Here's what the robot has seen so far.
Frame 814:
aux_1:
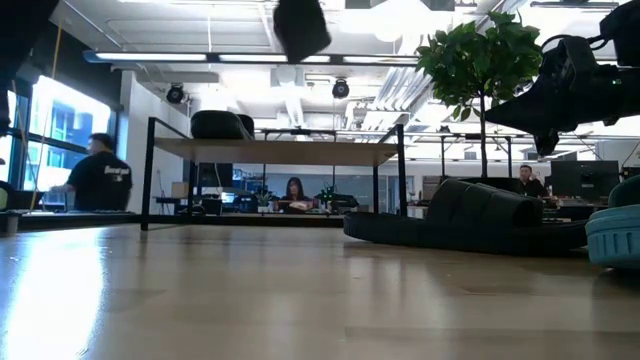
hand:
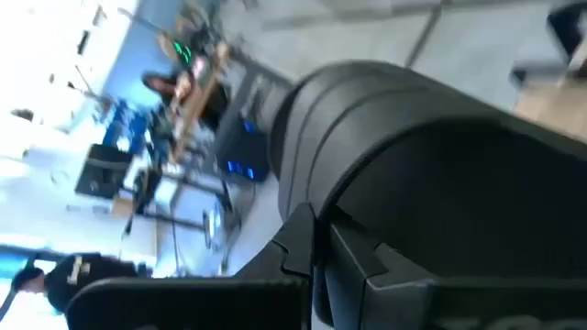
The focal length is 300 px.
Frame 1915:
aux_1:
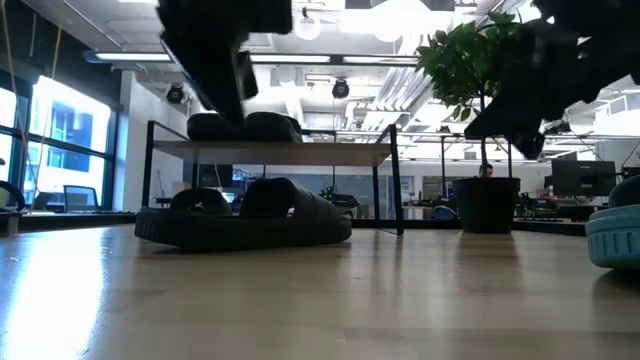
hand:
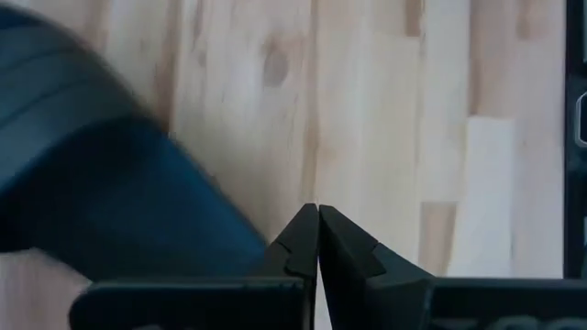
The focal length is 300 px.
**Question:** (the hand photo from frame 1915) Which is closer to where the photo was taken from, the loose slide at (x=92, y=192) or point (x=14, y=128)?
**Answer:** Point (x=14, y=128).

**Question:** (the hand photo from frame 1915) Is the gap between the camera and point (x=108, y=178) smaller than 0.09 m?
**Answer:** No.

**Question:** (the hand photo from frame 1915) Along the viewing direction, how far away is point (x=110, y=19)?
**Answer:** About 0.2 m.

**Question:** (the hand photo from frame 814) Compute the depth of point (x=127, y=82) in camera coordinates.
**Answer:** About 3.4 m.

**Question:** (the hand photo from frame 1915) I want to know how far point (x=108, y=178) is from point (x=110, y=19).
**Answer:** About 0.1 m.

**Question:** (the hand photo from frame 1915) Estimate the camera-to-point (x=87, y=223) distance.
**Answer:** About 0.2 m.

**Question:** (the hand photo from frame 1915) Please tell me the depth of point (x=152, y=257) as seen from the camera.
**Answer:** About 0.2 m.

